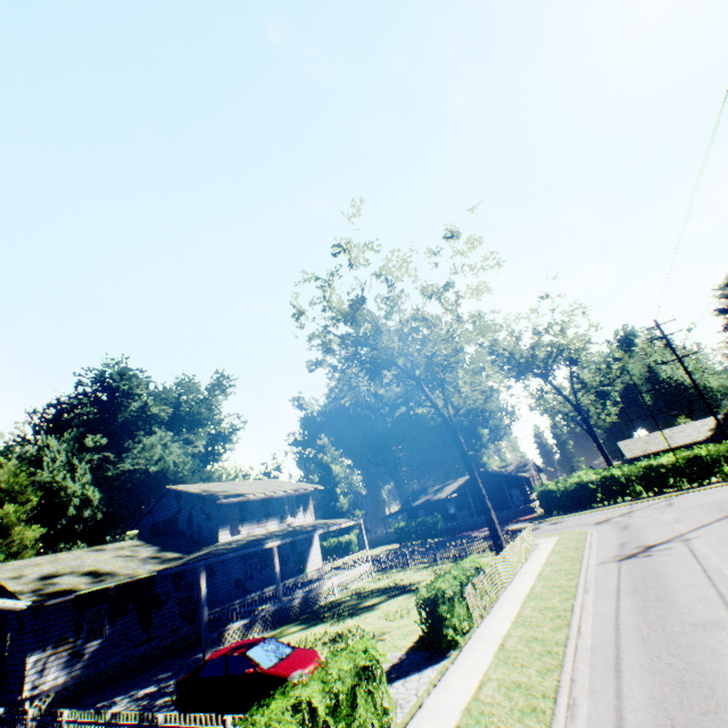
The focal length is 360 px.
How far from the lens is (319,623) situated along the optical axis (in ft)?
62.6

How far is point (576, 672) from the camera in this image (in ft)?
28.2

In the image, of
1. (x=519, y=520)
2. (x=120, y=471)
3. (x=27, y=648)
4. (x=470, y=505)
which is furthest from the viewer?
(x=470, y=505)

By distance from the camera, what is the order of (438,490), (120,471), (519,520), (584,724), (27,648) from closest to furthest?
(584,724)
(27,648)
(120,471)
(519,520)
(438,490)

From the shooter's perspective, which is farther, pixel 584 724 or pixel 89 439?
pixel 89 439

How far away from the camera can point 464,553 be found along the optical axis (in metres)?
27.3

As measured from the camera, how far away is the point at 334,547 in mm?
51656

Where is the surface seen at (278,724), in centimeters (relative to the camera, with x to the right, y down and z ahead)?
(-143, 602, 608)

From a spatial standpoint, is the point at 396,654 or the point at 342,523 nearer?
the point at 396,654

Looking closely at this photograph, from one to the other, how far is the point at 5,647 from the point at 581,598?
25835 millimetres

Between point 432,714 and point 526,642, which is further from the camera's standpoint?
point 526,642

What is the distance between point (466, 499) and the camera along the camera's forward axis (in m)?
54.8

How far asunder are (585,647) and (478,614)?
4442mm

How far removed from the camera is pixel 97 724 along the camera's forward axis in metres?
10.1

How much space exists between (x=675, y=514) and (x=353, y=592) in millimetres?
21563

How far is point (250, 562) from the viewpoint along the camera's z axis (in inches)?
1051

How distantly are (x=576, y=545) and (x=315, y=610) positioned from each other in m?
16.1

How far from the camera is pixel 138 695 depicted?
49.5 ft

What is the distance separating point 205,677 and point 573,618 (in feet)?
38.2

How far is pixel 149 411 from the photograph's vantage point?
143 feet

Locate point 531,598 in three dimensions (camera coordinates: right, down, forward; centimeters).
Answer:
(651, 912, 1413)

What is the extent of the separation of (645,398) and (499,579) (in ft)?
244

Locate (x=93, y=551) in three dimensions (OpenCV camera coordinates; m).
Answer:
(-16.78, 11.62, 22.61)
